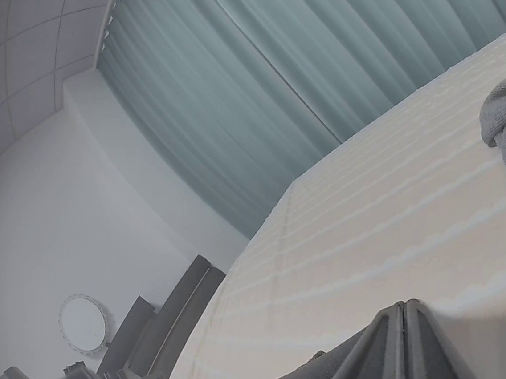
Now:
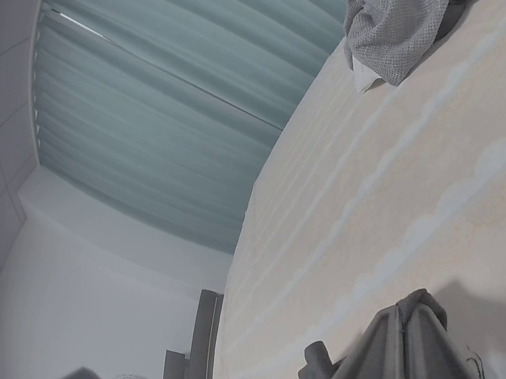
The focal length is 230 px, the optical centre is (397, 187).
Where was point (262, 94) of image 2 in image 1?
[333, 98]
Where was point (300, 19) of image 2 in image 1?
[398, 40]
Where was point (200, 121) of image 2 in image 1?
[262, 99]
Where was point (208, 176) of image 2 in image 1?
[249, 153]
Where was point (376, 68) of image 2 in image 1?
out of view
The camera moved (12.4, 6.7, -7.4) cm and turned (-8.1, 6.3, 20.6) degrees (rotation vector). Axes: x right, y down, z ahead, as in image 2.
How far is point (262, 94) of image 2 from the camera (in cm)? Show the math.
Same point in image 1: (333, 98)
Lens distortion: too large to triangulate
Estimated depth ≈ 124.9 cm
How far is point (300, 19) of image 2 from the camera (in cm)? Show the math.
Same point in image 1: (398, 40)
Lens distortion: too large to triangulate
Estimated depth ≈ 104.7 cm
